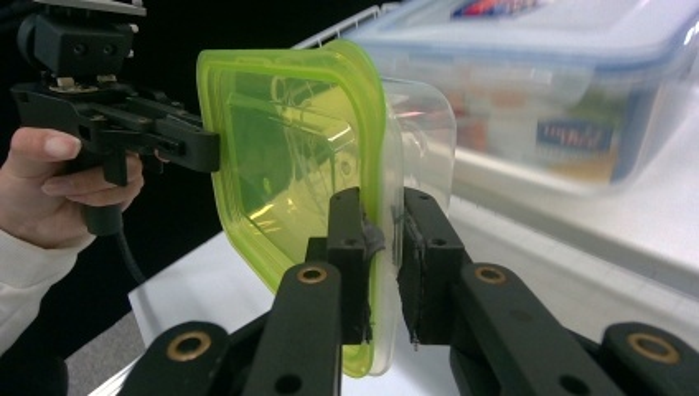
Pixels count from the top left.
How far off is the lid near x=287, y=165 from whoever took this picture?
It's roughly 18.0 cm from the lens.
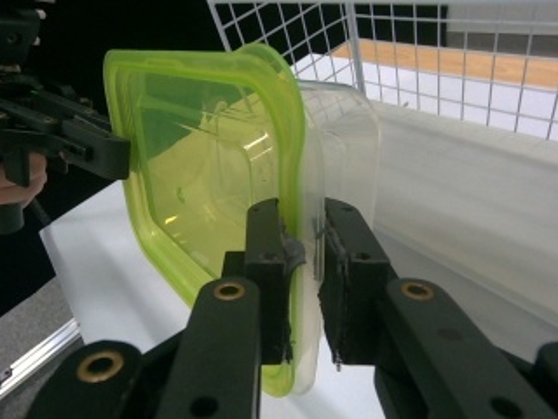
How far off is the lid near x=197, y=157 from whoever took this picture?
It's roughly 17.5 cm from the lens.
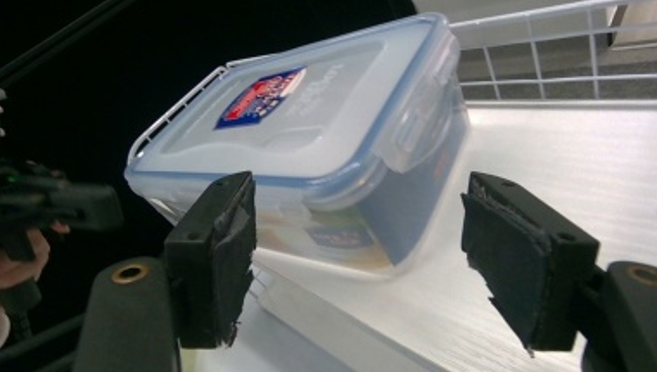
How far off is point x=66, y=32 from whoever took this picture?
It's roughly 91.6 cm from the lens.
